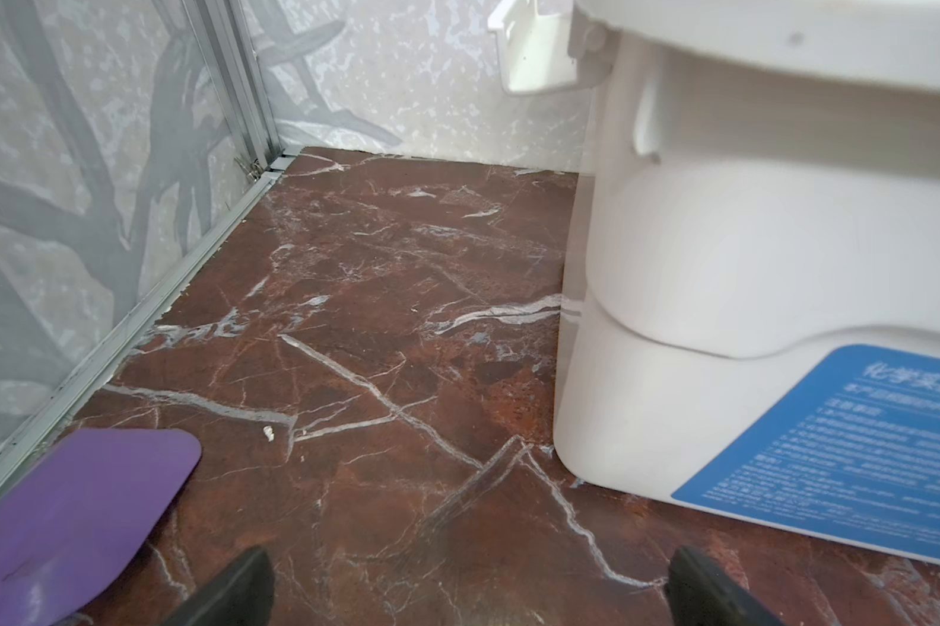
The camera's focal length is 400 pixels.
(1) If the image were mistakenly rotated a full 360 degrees, which side of centre would the blue label at column 894, row 456 land on, left or right?
Solution: right
(2) To slide the blue label at column 894, row 456 to the nearest side edge of the photo, which way should it move, right or left?
Solution: right
(3) Which side of the photo is the purple trowel at column 47, row 547 not on, right or left?
Solution: right
